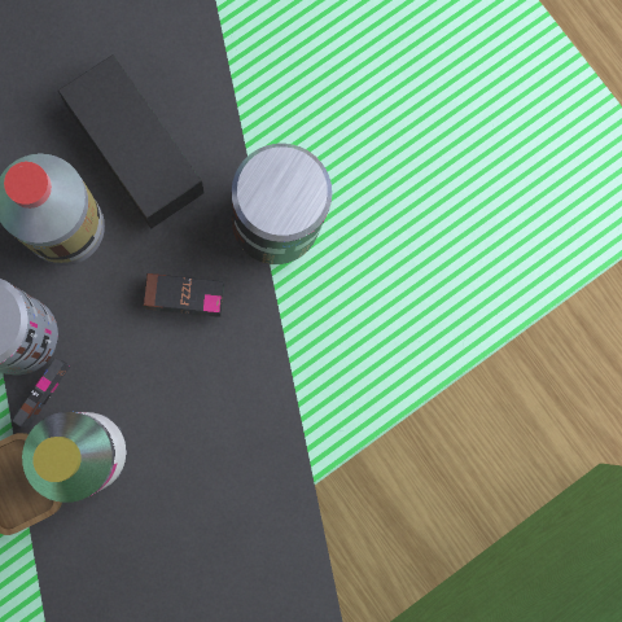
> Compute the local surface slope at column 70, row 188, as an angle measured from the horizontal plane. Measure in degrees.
55
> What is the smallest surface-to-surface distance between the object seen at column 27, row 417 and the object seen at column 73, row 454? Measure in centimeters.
2
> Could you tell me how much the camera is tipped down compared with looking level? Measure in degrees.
82
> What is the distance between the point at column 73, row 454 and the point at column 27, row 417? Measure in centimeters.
13
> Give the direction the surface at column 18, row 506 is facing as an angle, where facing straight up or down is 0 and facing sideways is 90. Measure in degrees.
0
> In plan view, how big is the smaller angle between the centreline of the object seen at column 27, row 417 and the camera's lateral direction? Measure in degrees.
57
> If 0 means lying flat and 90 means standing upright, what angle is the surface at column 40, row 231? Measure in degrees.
55
